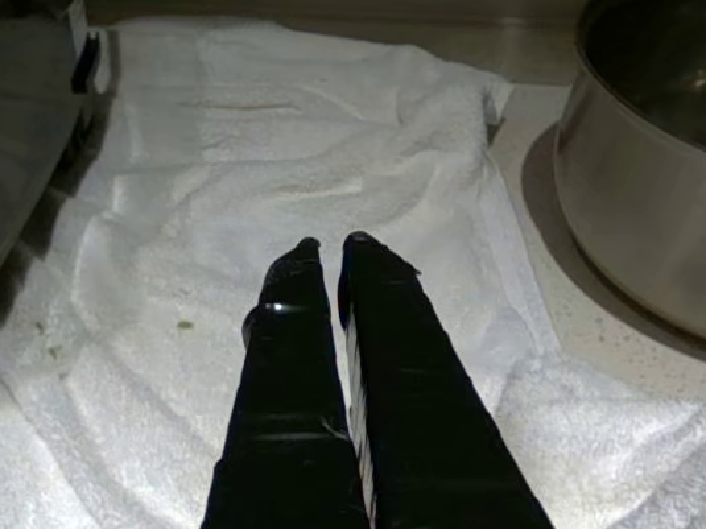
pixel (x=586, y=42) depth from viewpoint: 46.3 centimetres.
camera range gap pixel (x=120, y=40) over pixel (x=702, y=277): 18.5 centimetres.
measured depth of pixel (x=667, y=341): 46.1 centimetres.
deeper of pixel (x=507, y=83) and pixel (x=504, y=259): Pixel (x=507, y=83).
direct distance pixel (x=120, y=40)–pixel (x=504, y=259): 32.1 centimetres.
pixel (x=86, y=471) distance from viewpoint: 35.2 centimetres.
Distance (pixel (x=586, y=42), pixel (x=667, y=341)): 16.2 centimetres.
